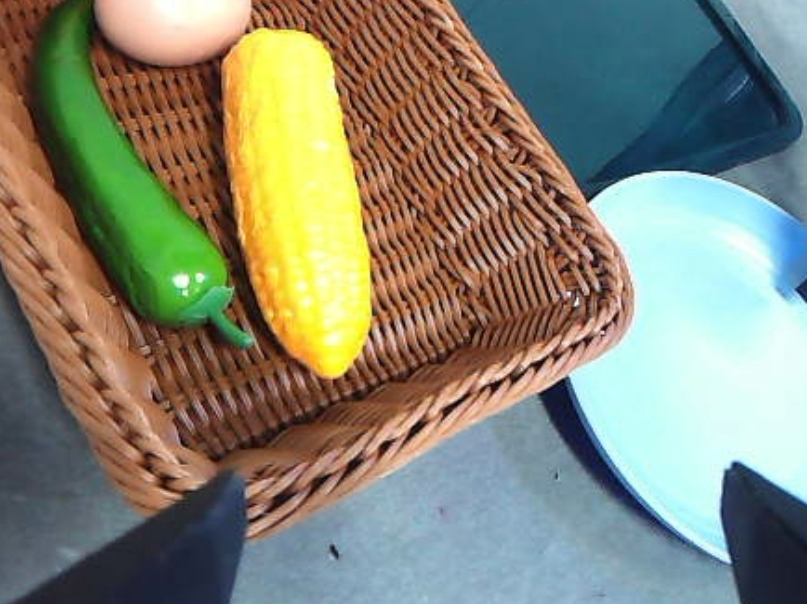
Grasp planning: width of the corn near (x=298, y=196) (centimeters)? Around 4.3 cm across.
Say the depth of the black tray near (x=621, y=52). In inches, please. Close to 19.5 in.
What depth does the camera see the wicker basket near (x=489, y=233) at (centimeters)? Close to 34.7 cm.
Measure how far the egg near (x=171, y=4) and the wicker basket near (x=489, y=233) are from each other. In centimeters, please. About 14.9 cm, straight-line.
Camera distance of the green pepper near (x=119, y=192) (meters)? 0.278 m or so.
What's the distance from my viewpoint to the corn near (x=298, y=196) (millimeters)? Roughly 293 mm.
